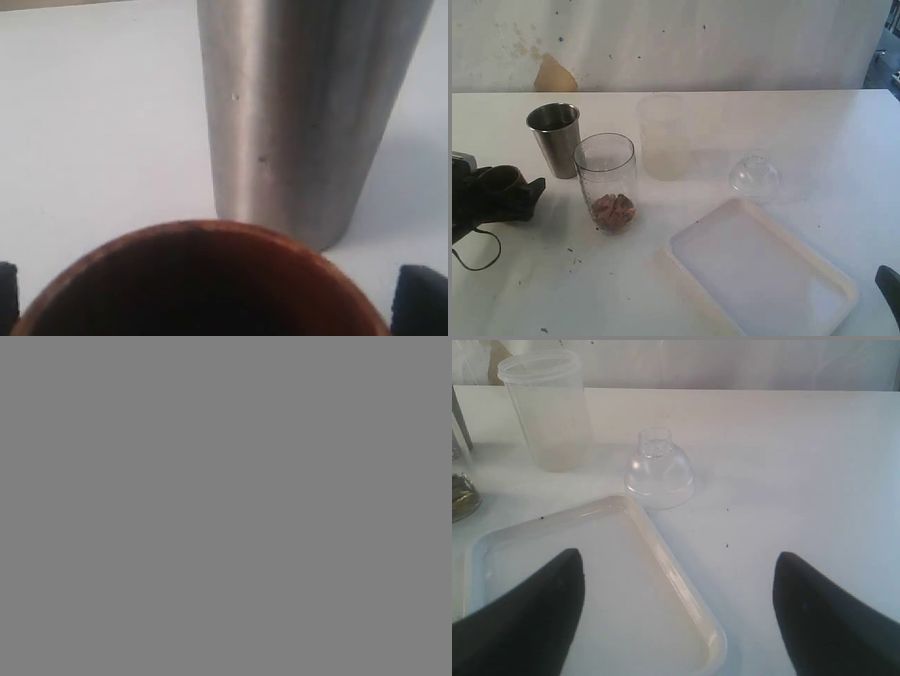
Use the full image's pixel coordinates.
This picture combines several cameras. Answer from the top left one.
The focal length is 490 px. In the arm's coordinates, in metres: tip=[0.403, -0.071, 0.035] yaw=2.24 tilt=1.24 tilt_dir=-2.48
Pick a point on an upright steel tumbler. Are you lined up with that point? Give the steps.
Upright steel tumbler: pixel (308, 91)
Where the gripper would land if it went straight down: (205, 289)
Error right in the image ≈ 0.031 m
Error up in the image ≈ 0.053 m
Image right, in the arm's axes = (cos(yaw), sin(yaw)) = (cos(2.24), sin(2.24)) = (-0.620, 0.784)
Image up, in the arm's axes = (-sin(yaw), cos(yaw)) = (-0.784, -0.620)
Move = error right × image right + error up × image up = 0.031 × (-0.620, 0.784) + 0.053 × (-0.784, -0.620) = (-0.061, -0.009) m
New position = tip + move = (0.403, -0.071) + (-0.061, -0.009) = (0.342, -0.080) m
Distance to move = √((-0.061)² + (-0.009)²) = 0.062 m
Lined up (within 0.02 m)? 0.062 ≥ 0.02, so no
